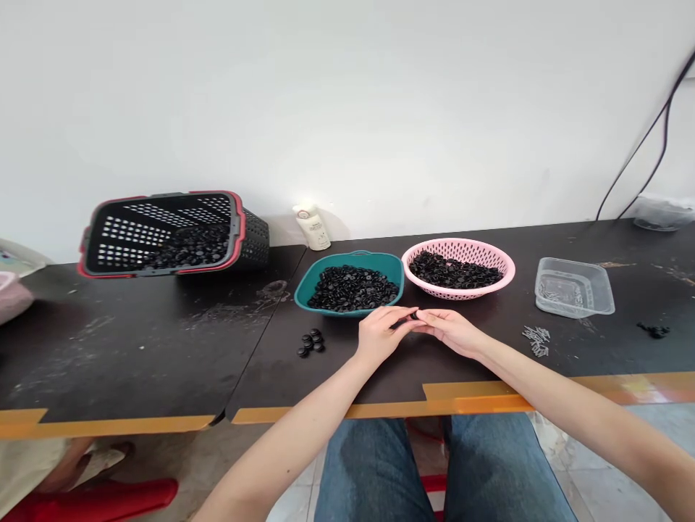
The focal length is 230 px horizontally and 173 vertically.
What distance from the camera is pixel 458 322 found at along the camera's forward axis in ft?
1.109

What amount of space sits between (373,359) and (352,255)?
31.3 cm

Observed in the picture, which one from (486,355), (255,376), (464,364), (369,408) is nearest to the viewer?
(486,355)

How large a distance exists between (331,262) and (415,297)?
9.45 inches

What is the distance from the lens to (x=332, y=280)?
56.0 centimetres

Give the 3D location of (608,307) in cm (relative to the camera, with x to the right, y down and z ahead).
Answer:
(44.7, 10.7, 32.2)

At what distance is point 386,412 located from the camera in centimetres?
32.6

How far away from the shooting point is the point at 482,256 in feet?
1.687

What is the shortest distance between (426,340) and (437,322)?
118 mm

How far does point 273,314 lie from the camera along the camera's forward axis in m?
0.551

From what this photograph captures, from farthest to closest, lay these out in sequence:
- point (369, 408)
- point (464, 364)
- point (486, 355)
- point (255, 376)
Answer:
point (255, 376) → point (464, 364) → point (369, 408) → point (486, 355)

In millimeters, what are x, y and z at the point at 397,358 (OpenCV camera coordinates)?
(89, 229, 396)

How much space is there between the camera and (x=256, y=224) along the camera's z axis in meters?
0.683

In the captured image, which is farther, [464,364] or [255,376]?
[255,376]

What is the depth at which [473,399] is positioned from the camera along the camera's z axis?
0.988 ft

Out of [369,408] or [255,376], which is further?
[255,376]

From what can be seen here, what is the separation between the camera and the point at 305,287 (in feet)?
1.665

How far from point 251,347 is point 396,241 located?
0.557m

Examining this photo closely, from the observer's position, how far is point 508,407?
0.287 m

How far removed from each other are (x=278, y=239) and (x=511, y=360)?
30.03 inches

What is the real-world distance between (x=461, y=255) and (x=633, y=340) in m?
0.373

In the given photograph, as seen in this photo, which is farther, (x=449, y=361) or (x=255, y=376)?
(x=255, y=376)

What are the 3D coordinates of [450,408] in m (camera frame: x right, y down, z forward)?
(0.145, 0.278, 0.304)
